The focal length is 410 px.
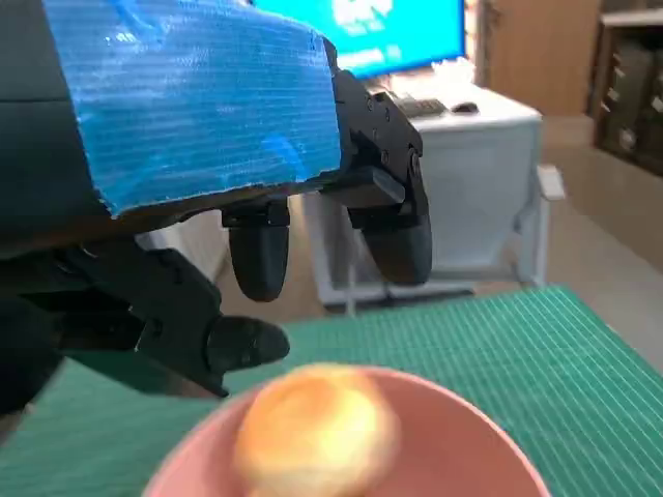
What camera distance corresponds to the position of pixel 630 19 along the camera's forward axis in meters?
2.51

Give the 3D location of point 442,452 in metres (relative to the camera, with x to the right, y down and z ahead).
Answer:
(0.068, 0.122, 0.243)

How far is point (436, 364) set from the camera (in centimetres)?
39.0

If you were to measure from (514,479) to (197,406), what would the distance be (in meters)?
0.28

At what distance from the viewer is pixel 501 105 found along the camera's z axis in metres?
1.09

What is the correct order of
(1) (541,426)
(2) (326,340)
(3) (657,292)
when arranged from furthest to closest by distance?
(3) (657,292) > (2) (326,340) > (1) (541,426)

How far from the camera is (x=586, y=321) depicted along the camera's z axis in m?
0.41

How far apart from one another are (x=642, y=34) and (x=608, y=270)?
1719 mm

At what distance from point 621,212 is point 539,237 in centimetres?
149.7

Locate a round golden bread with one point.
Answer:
(317,429)

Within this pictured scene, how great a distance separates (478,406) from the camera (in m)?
0.34

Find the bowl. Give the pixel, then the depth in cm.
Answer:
(472, 456), 22.6 cm

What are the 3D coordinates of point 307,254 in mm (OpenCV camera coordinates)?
(-122, 17, 2158)

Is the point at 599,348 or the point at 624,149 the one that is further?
the point at 624,149

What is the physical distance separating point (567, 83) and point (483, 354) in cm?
382.5

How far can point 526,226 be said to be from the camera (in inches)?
37.12

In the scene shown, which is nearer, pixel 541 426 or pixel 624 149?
pixel 541 426

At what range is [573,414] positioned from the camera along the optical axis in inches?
12.64

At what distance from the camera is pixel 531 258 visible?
3.317 feet
